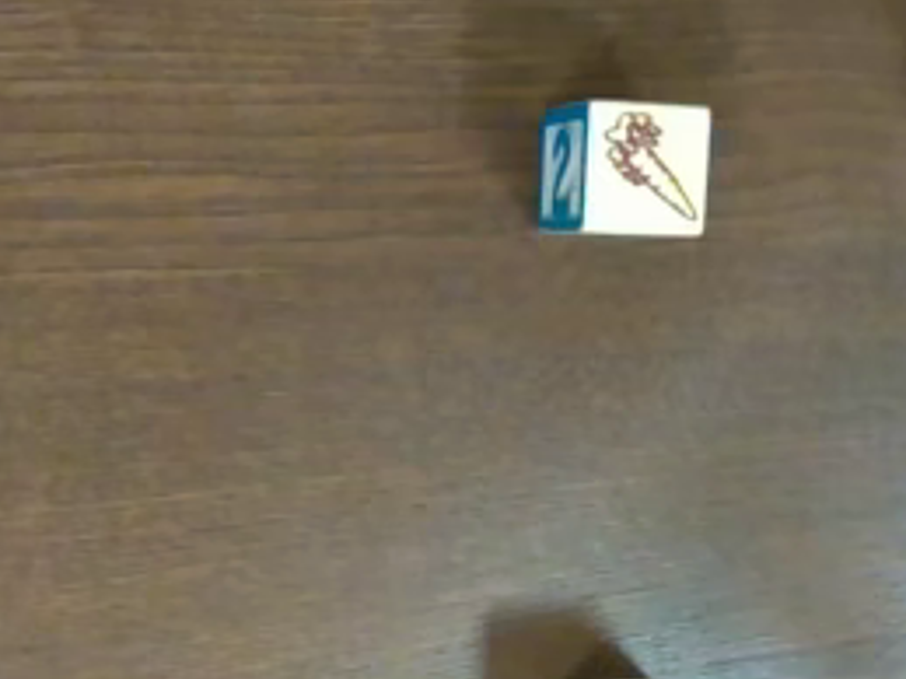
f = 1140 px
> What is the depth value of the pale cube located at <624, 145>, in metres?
Roughly 0.257 metres
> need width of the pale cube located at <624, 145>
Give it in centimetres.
Roughly 3.7 centimetres
